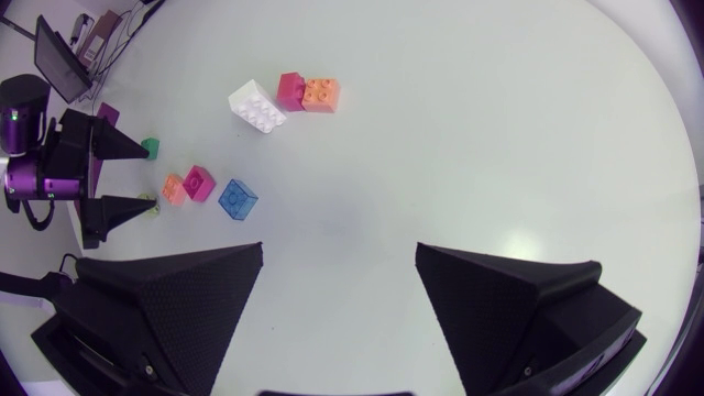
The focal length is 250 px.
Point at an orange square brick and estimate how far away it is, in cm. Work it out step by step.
Pixel: (321, 94)
Endpoints: (304, 94), (338, 96)
Apparent size = √((338 − 304)² + (96 − 94)²) = 34 px
Physical size ≈ 3.4 cm
Depth = focal length × physical size / apparent size = 250 × 3.4 / 34 = 25.0 cm
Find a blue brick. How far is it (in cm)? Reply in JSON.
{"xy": [238, 198], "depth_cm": 24.2}
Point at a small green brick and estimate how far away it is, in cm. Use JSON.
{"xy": [150, 143], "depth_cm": 30.5}
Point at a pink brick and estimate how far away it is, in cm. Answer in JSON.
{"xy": [199, 183], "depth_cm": 26.0}
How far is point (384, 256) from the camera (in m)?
0.215
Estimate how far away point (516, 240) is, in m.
0.186
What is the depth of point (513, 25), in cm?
21.5
